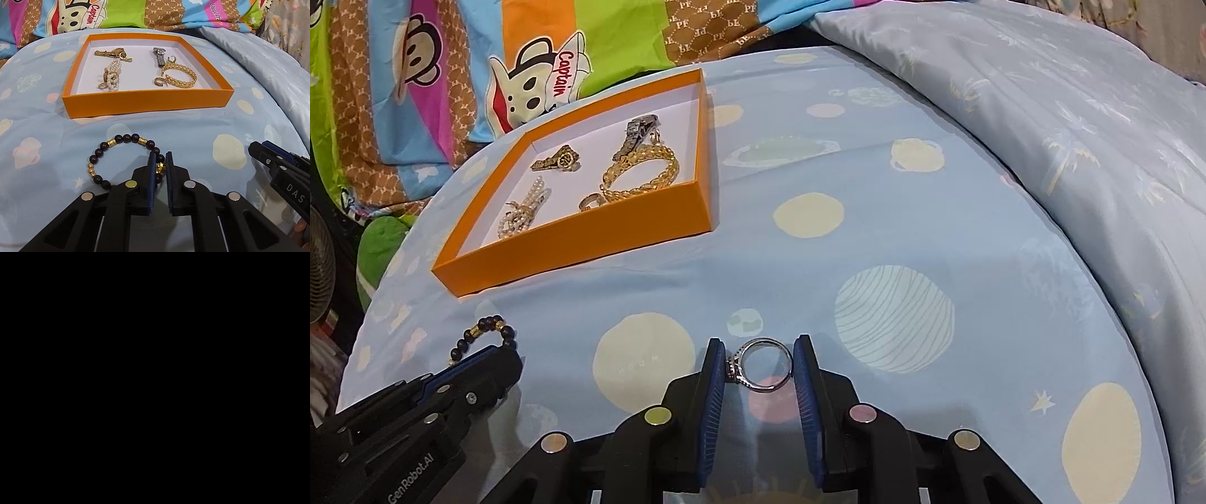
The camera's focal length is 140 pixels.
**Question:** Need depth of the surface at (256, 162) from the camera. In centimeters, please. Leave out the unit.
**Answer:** 14.3

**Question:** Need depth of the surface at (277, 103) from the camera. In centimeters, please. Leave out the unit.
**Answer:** 24.4

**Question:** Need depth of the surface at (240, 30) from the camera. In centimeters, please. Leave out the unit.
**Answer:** 55.1

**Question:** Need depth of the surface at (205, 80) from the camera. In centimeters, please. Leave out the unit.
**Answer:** 22.8

